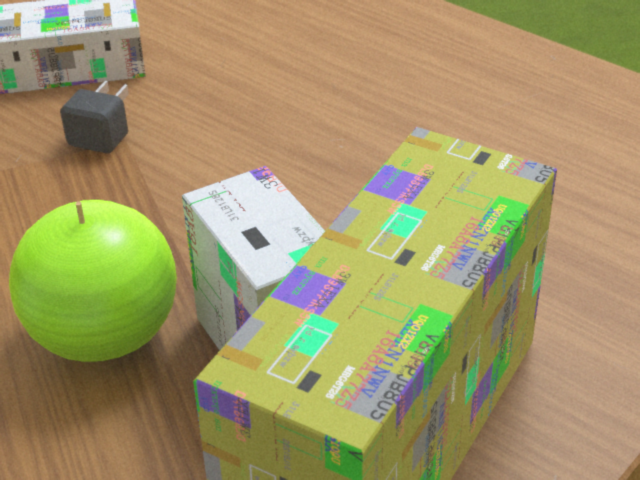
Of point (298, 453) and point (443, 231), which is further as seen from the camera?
point (443, 231)

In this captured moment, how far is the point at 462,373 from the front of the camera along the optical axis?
416mm

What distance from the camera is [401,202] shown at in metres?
0.432

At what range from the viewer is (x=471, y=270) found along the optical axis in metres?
0.401

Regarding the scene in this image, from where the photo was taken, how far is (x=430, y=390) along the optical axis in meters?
0.385

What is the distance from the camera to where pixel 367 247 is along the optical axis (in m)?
0.412

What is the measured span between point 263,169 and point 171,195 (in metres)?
0.123

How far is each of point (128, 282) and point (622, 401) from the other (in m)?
0.216

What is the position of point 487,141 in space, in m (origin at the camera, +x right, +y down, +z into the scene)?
(0.094, -0.055, 0.633)

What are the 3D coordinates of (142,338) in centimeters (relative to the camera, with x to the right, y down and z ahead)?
(-7.7, 4.2, 48.8)

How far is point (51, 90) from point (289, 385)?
0.381 metres

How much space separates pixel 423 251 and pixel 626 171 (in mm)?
240

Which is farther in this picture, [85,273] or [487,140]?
[487,140]

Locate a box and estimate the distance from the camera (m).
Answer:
(388, 325), 0.381 m

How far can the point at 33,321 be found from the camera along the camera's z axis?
47.5 cm

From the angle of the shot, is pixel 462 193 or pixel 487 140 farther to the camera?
pixel 487 140

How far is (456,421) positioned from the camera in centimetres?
43.1

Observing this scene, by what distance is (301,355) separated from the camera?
0.371m
